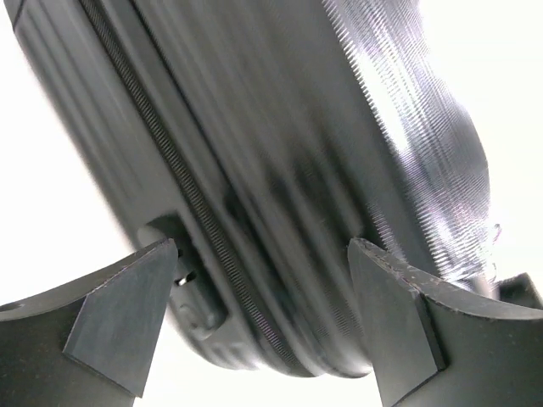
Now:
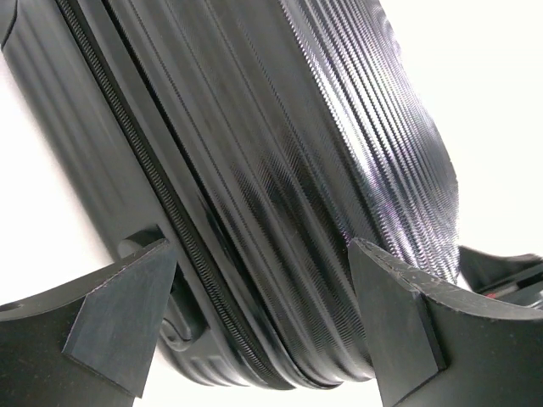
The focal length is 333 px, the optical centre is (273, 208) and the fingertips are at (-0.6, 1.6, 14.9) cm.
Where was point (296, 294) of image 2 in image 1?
[322, 281]
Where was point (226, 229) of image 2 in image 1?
[250, 215]
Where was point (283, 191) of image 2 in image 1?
[311, 174]
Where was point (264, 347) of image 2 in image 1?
[287, 335]
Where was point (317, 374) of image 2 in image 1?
[343, 364]
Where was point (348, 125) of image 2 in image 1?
[380, 101]
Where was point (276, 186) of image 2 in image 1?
[302, 169]
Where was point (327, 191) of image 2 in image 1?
[358, 174]
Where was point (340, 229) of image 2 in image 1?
[371, 213]
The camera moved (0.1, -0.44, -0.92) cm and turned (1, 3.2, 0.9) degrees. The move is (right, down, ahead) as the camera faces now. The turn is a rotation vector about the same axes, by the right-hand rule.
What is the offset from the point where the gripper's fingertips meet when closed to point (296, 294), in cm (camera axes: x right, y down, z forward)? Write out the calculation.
Same point in image 1: (322, 281)
Lens distortion: small
Corrected for the turn = (322, 281) rotated by (-1, -3.2, -0.9) degrees = (304, 286)
Disparity in x = 304 - 296 = 8 px, too small to triangulate
Depth by eye ≈ 18.0 cm
Right of the camera = (x - centre x) * depth / focal length = (296 - 273) * 18.0 / 333 = 1.2 cm
Down from the camera = (y - centre y) * depth / focal length = (294 - 208) * 18.0 / 333 = 4.6 cm
From the fingertips = (right, down, depth) - fingertips = (1.2, 4.6, 18.0) - (-0.6, 1.6, 14.9) = (1.8, 3.0, 3.1) cm
Between the fingers? no
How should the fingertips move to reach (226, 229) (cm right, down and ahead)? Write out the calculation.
Same point in image 1: (250, 215)
Lens distortion: small
Corrected for the turn = (250, 215) rotated by (-1, -3.2, -0.9) degrees = (231, 221)
Disparity in y = 221 - 229 = -8 px, too small to triangulate
Depth by eye ≈ 18.3 cm
Right of the camera = (x - centre x) * depth / focal length = (226 - 273) * 18.3 / 333 = -2.6 cm
Down from the camera = (y - centre y) * depth / focal length = (229 - 208) * 18.3 / 333 = 1.2 cm
From the fingertips = (right, down, depth) - fingertips = (-2.6, 1.2, 18.3) - (-0.6, 1.6, 14.9) = (-2.0, -0.4, 3.4) cm
Between the fingers? no
